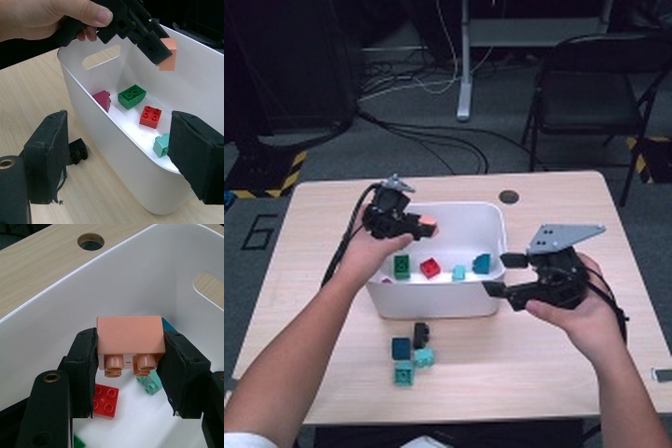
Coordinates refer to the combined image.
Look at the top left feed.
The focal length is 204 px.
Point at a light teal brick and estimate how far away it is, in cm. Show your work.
Position in the image: (160, 145)
Opposite edges: (160, 135), (160, 157)
Apparent size = 157 - 135 = 22 px
Real size ~ 3.5 cm
Depth = focal length * real size / apparent size = 204 * 3.5 / 22 = 32.5 cm
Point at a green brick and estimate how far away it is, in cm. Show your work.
Position in the image: (132, 96)
Opposite edges: (120, 104), (142, 89)
Apparent size = sqrt((142 - 120)**2 + (104 - 89)**2) = 27 px
Real size ~ 5.4 cm
Depth = focal length * real size / apparent size = 204 * 5.4 / 27 = 40.8 cm
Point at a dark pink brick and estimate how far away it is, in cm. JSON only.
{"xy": [104, 100], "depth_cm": 38.3}
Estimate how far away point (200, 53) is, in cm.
29.4
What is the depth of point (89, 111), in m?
0.267
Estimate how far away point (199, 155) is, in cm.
7.6
